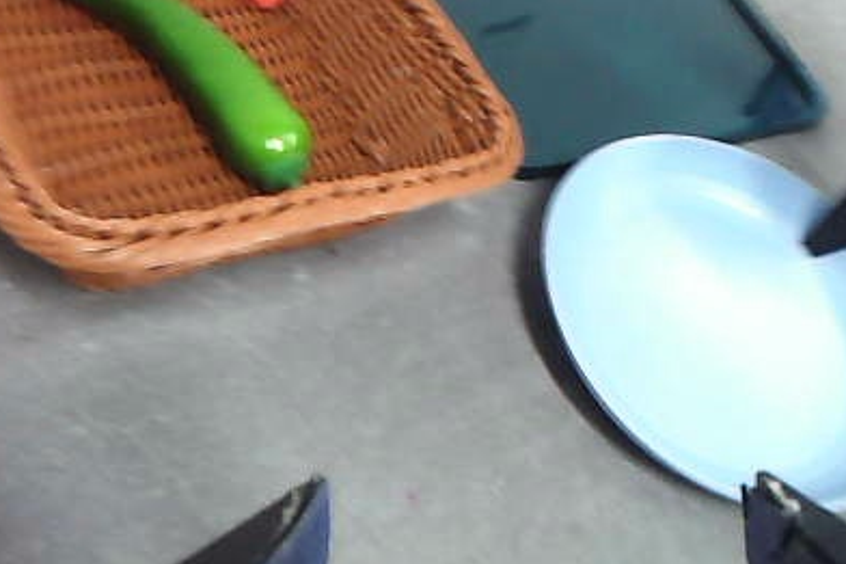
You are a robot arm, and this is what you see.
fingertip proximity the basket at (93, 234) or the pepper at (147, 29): The basket.
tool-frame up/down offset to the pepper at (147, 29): 0.040 m up.
